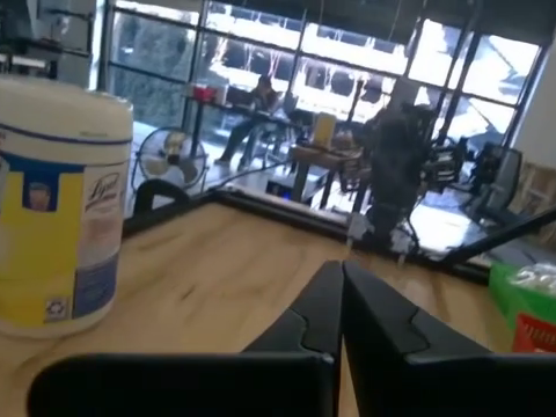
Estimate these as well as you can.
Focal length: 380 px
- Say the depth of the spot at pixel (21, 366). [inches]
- 12.4 in
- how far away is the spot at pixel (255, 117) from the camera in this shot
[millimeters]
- 4385 mm
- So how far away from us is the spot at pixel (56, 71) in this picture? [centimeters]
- 377.5 cm
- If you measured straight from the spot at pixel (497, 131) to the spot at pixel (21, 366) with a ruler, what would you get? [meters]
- 4.836 m
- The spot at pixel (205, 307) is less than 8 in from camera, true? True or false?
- false
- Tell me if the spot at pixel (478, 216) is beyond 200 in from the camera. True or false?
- false
